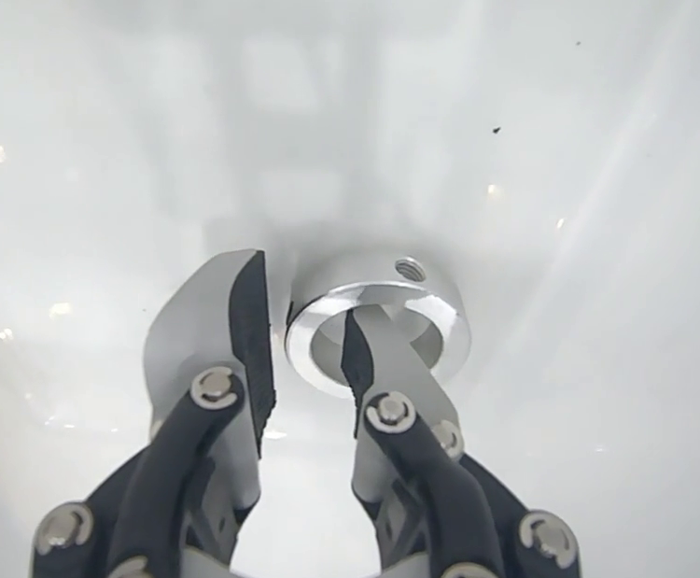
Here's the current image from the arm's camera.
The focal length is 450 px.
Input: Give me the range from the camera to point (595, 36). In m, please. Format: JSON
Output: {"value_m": 0.084}
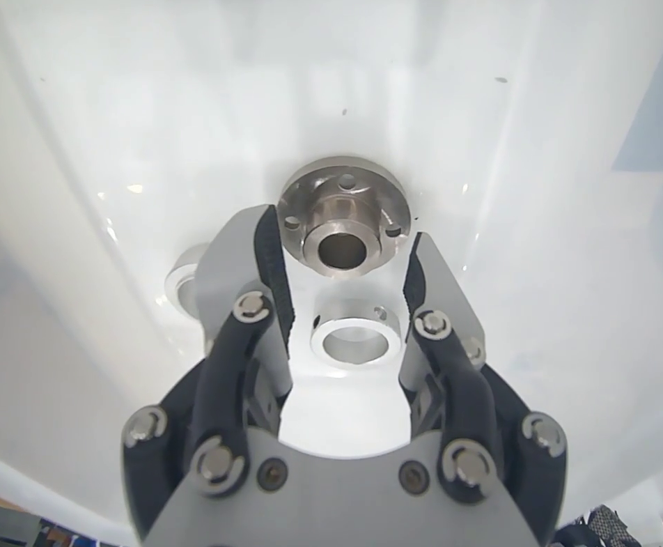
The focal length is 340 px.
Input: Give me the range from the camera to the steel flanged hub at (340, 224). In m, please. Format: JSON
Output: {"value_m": 0.119}
